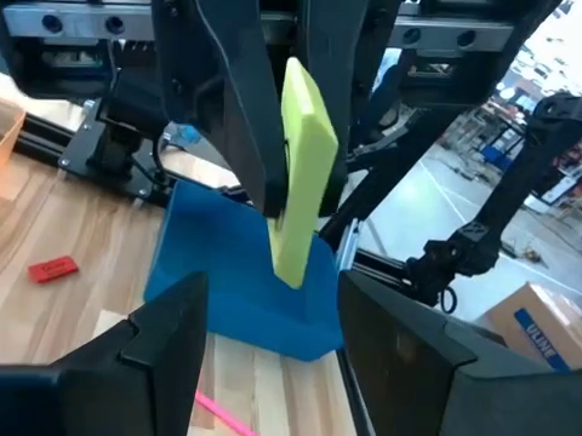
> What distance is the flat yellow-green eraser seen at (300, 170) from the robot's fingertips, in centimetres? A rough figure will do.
4
